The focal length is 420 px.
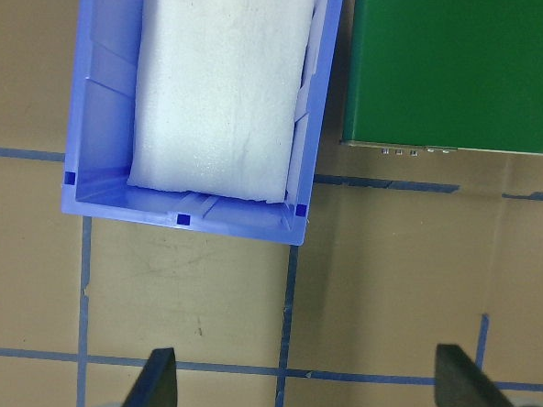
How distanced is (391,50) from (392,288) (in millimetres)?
264

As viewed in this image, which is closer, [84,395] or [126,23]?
[126,23]

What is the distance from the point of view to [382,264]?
19.44 inches

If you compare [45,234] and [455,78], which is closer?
[455,78]

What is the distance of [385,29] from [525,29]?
5.26 inches

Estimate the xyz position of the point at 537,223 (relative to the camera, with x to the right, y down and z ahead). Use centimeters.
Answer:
(30.9, 2.3, 49.2)

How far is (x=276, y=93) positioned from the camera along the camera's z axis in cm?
43.5

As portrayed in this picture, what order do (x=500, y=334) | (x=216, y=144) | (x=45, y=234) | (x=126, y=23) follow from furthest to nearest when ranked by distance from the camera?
(x=500, y=334) → (x=45, y=234) → (x=216, y=144) → (x=126, y=23)

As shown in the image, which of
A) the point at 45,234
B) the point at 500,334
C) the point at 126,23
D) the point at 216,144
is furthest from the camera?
the point at 500,334

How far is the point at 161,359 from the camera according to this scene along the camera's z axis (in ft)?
0.44

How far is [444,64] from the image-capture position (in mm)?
403

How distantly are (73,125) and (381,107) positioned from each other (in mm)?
272

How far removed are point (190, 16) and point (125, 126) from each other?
12.7cm

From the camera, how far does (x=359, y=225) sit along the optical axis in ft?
1.60

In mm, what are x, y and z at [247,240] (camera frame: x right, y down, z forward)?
(-28, 43, 486)

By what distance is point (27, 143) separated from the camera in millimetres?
465

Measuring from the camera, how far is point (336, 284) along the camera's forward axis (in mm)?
496

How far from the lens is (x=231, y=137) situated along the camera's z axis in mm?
440

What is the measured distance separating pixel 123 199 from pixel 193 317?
0.598 ft

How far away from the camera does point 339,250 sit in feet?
1.61

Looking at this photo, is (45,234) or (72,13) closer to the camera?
(72,13)

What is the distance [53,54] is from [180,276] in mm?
278

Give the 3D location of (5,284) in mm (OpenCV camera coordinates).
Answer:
(-306, 93, 486)
